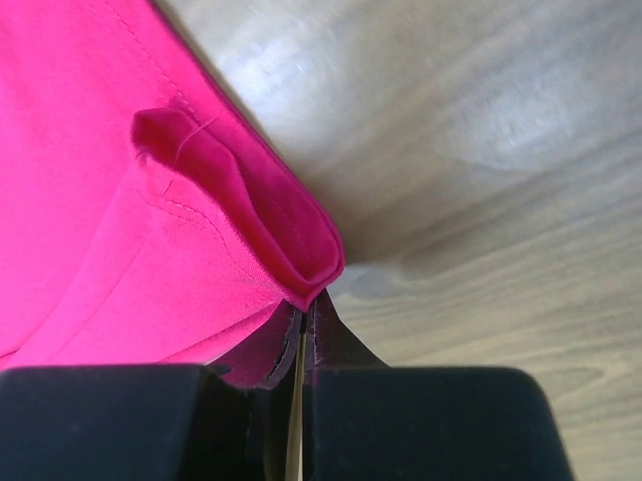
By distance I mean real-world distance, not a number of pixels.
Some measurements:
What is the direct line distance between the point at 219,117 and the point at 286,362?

Just about 9 cm.

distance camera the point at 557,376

The point at 557,376 sits about 16 cm away.

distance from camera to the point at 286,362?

Depth: 8 cm.

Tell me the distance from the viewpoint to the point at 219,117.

Close to 14 cm.

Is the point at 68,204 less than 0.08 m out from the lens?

no

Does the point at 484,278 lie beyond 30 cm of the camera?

no

